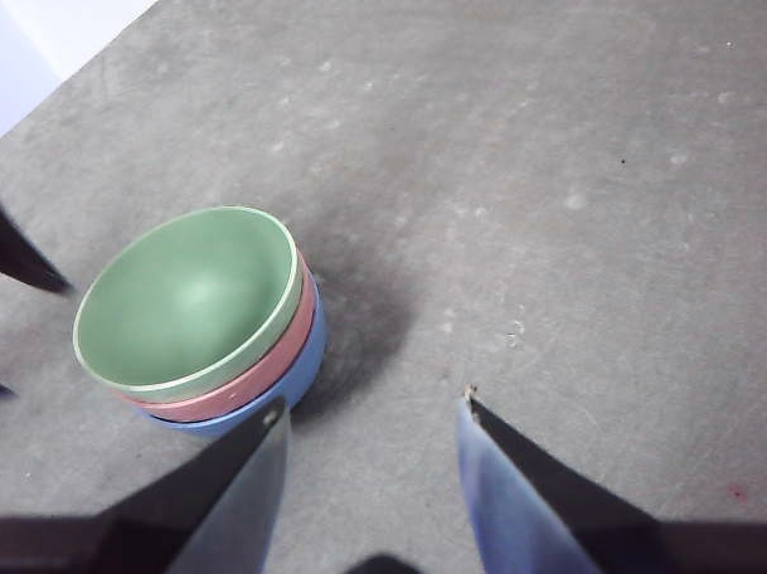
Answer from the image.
### Fingertips to the green bowl at <187, 298>: how far, in centimeters?
About 33.9 cm.

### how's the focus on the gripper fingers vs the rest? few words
Fingers blurry, tabletop sharper

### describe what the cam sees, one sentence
A stack of three nested bowls, green, pink and blue, sits on a scuffed grey surface with gripper fingers in the foreground.

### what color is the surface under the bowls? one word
Grey

